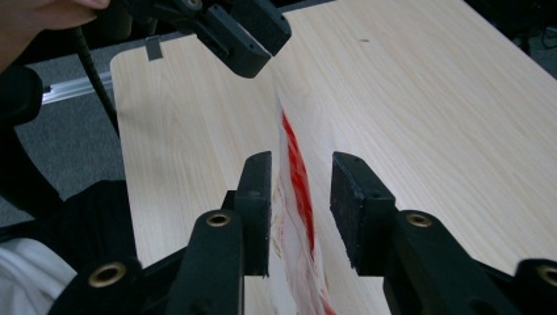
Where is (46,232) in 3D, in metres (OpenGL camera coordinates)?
(-0.293, -0.095, -0.359)

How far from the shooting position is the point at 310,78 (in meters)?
0.40

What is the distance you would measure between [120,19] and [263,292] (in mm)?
260

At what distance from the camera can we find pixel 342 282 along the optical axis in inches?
10.98

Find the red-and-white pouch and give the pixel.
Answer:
(297, 172)

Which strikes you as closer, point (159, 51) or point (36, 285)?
point (36, 285)

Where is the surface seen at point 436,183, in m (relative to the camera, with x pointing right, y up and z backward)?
(0.185, -0.029, -0.329)

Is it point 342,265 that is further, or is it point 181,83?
point 181,83

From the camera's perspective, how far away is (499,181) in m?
0.33

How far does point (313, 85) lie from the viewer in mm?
397

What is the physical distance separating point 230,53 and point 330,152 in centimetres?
21.8

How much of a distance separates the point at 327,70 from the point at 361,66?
51mm

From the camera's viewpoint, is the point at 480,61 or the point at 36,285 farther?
the point at 480,61

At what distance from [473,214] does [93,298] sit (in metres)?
0.36

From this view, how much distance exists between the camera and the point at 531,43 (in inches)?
52.05

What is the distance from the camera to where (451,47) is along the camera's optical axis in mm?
436

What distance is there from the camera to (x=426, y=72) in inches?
16.17

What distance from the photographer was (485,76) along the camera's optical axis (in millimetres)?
408
